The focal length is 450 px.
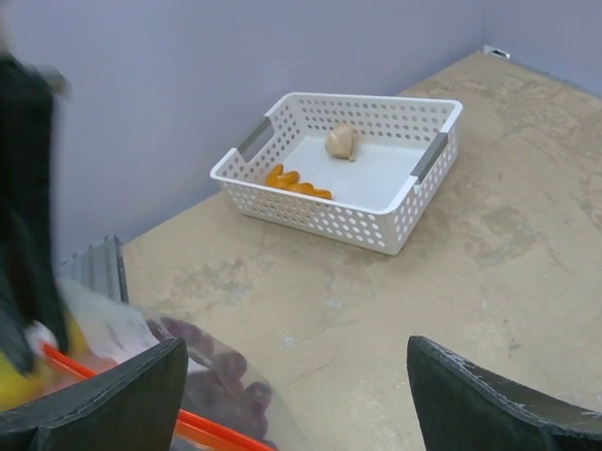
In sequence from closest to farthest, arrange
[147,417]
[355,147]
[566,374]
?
[147,417] < [566,374] < [355,147]

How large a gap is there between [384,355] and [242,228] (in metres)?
0.304

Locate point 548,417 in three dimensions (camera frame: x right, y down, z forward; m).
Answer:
(0.043, 0.033, 0.076)

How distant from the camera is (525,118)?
629mm

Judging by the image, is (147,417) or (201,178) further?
(201,178)

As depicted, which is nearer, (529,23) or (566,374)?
(566,374)

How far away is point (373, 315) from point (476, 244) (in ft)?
0.475

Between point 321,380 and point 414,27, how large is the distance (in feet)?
1.954

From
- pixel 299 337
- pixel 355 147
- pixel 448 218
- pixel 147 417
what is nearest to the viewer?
pixel 147 417

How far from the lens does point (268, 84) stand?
2.350 feet

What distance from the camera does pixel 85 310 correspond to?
0.221 m

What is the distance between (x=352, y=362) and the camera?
1.502 feet

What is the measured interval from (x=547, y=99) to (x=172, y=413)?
0.685 m

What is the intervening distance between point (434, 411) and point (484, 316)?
0.366m

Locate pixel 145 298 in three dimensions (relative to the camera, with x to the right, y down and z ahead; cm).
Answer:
(-22.3, 10.5, 63.5)

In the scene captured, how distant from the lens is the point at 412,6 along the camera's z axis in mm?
730

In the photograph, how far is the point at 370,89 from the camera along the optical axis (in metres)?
0.786

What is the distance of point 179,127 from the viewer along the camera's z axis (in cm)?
70.3

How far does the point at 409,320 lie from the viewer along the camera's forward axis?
46.9 centimetres

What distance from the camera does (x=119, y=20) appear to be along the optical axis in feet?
1.943

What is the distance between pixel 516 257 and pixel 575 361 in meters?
0.125

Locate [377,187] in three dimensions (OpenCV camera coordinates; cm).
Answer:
(10.6, -5.3, 62.6)

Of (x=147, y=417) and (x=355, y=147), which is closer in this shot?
(x=147, y=417)
